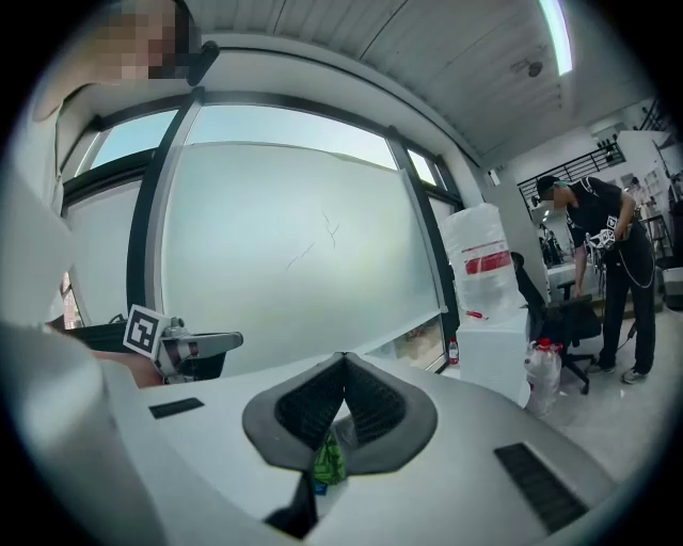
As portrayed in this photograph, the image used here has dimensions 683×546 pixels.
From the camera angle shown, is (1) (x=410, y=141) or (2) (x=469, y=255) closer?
(2) (x=469, y=255)

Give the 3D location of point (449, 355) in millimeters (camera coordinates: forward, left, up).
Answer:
(1015, -799, -635)

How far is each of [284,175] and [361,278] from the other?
2.340 ft

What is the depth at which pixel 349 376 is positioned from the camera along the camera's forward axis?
0.097 meters

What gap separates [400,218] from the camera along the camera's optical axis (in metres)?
1.150

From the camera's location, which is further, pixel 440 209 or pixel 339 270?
pixel 440 209

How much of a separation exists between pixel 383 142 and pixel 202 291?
190.6 cm

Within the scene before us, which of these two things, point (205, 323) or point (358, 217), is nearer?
point (205, 323)

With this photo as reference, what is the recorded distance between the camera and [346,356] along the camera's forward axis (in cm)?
10.1

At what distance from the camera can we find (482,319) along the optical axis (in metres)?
0.543

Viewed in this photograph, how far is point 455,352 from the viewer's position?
991 millimetres

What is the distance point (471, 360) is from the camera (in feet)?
1.768

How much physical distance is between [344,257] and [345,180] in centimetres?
53.1

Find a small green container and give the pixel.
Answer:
[326,465]

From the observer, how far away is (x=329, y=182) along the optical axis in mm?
901

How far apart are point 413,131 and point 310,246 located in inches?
73.53

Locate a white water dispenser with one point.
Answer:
[482, 266]

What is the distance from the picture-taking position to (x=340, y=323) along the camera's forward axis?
30.38 inches

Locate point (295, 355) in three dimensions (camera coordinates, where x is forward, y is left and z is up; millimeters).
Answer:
(642, 216, -366)
